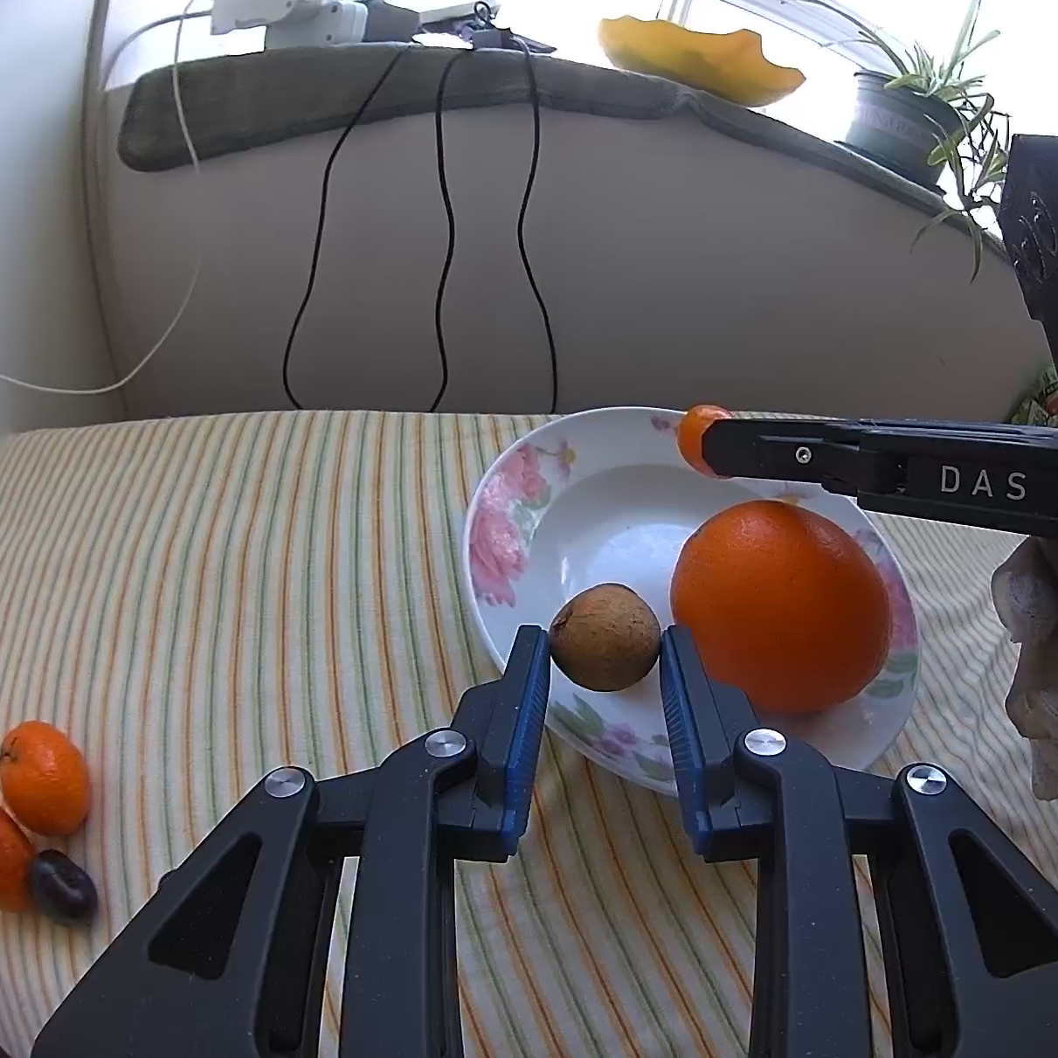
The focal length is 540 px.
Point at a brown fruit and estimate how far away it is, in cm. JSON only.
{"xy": [605, 638], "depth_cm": 11.2}
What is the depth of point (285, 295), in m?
0.32
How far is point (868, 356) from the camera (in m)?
0.54
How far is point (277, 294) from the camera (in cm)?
31.7
